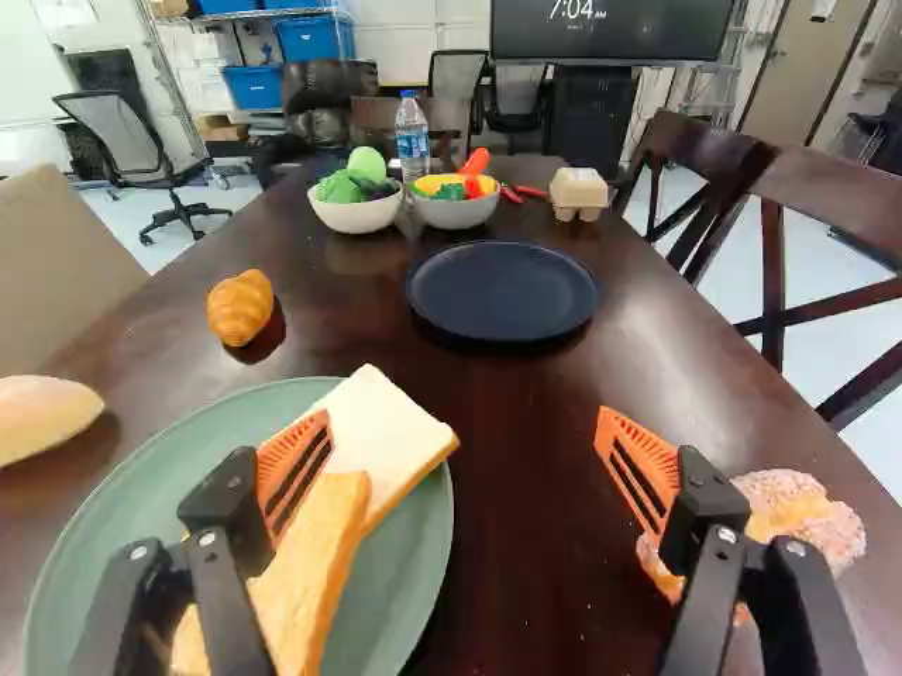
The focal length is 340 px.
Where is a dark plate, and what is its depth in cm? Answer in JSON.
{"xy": [503, 293], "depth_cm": 44.3}
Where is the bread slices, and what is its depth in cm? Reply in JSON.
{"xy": [388, 430], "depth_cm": 24.4}
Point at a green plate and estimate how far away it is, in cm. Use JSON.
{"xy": [169, 457], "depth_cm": 25.2}
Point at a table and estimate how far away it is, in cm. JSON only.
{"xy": [664, 338], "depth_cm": 37.5}
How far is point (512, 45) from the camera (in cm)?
264.3
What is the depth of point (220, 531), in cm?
10.4
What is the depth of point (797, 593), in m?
0.09
